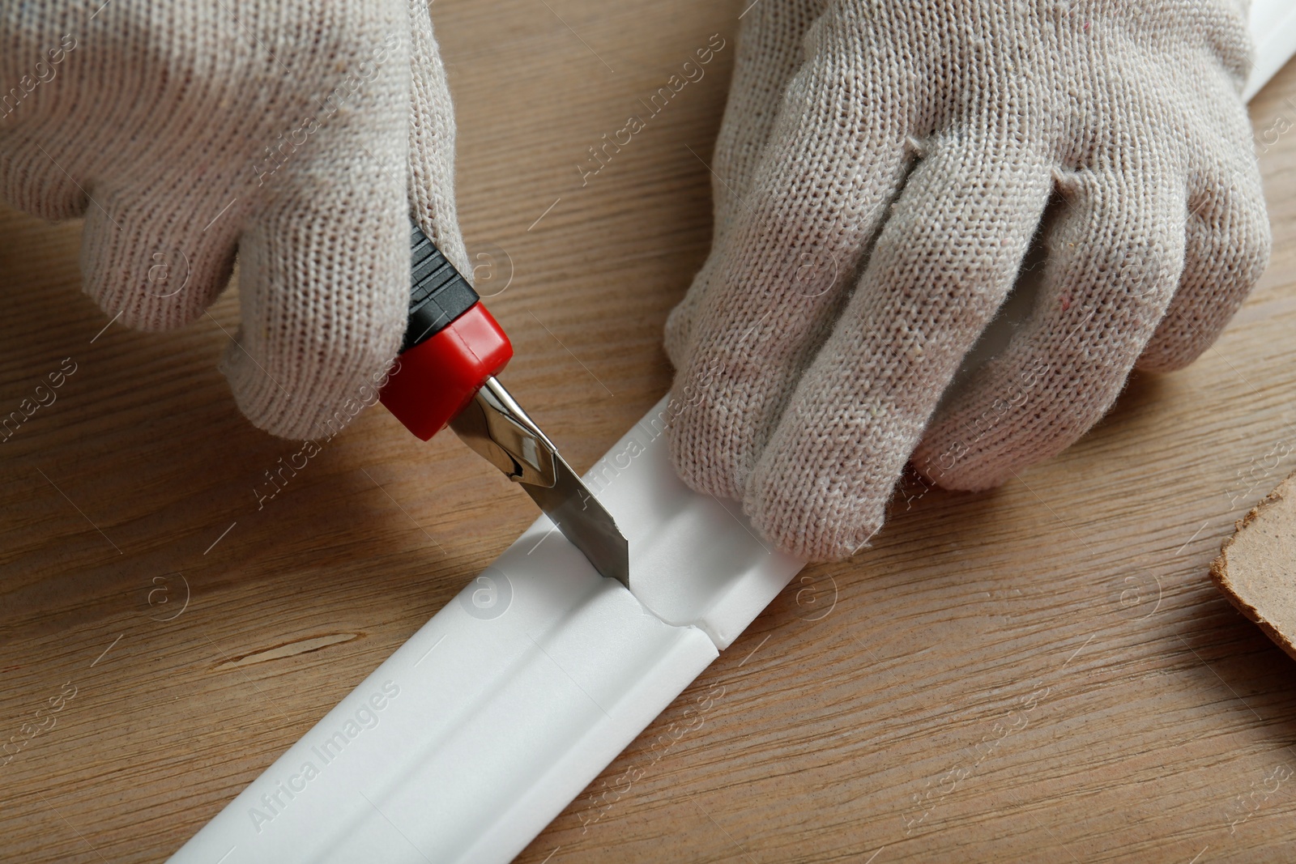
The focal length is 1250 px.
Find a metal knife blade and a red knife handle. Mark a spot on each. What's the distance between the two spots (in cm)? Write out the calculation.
Metal knife blade: pixel (543, 475), depth: about 21.1 cm
Red knife handle: pixel (441, 345), depth: about 19.7 cm
Difference in the image plane: about 2.6 cm
Depth difference = 21.1 - 19.7 = 1.4 cm
Straight-line distance = sqrt(difference in the image plane^2 + depth difference^2) = sqrt(2.6^2 + 1.4^2) = 3.0 cm
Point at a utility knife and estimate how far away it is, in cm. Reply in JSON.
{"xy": [485, 404], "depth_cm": 20.3}
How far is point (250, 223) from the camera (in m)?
0.197
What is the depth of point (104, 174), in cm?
19.6
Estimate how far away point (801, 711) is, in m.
0.223
